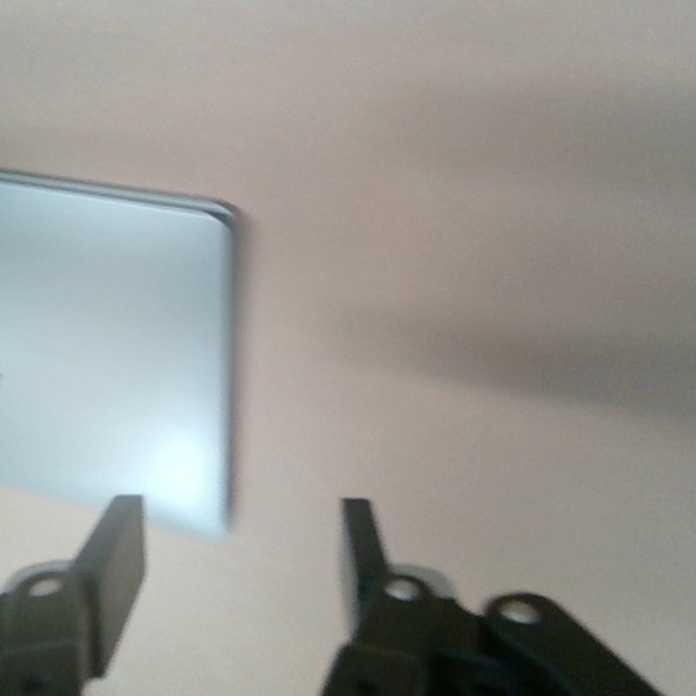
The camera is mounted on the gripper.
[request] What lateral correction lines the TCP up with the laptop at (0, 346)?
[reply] 14.9 centimetres to the left
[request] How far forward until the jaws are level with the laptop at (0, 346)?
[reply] around 20.5 centimetres
